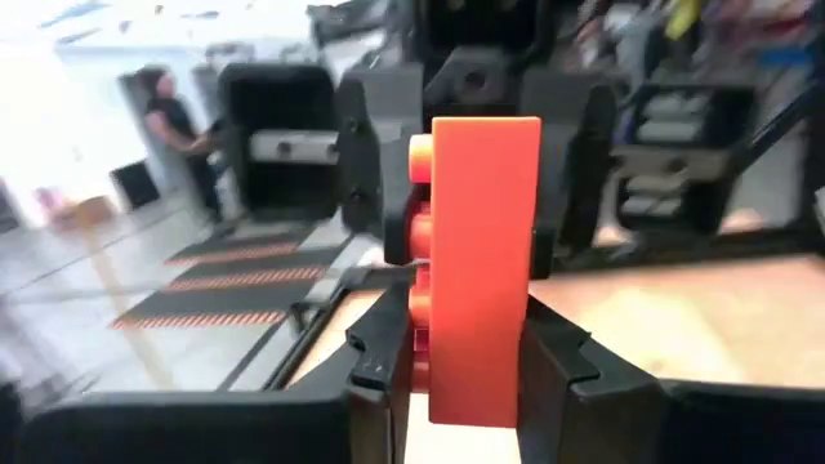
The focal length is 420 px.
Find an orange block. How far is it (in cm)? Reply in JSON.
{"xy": [485, 147], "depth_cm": 7.8}
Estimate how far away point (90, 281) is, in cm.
335.5
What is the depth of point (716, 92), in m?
0.15
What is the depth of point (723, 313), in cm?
53.1
